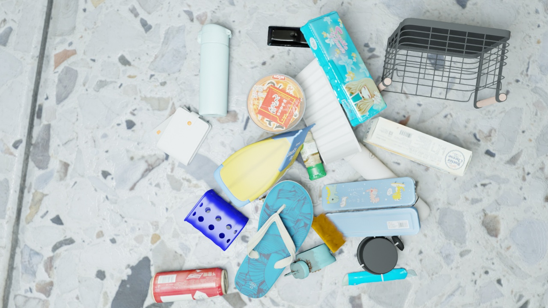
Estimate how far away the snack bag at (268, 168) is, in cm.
82.6
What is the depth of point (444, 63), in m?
0.763
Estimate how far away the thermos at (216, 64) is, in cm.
90.3
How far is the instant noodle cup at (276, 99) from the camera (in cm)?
86.6
